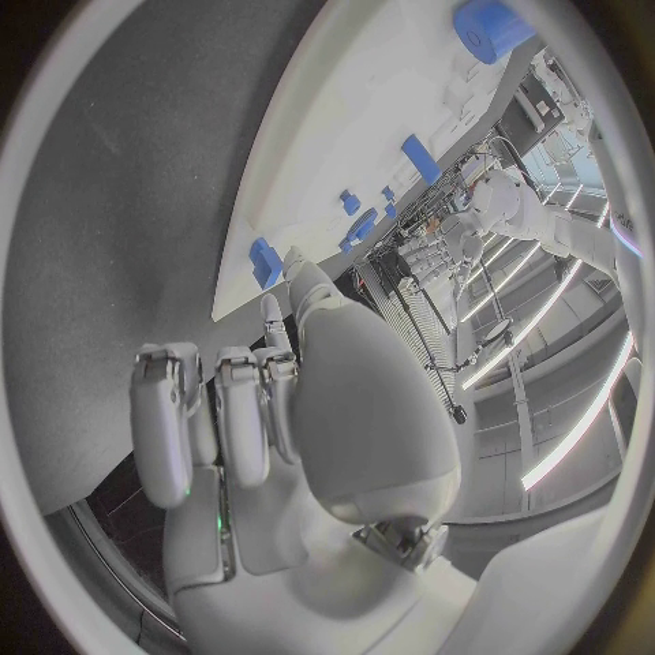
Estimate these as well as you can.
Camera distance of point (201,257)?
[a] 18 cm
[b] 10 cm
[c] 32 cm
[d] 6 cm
[b] 10 cm
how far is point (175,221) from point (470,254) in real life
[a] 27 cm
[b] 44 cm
[b] 44 cm
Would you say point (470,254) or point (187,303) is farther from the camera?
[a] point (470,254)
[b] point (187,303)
[a] point (470,254)
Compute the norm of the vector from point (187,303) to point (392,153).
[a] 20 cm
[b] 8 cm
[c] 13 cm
[a] 20 cm
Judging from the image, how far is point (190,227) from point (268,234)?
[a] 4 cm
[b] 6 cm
[b] 6 cm
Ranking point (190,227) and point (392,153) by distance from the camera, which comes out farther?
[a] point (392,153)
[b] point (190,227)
[a] point (392,153)
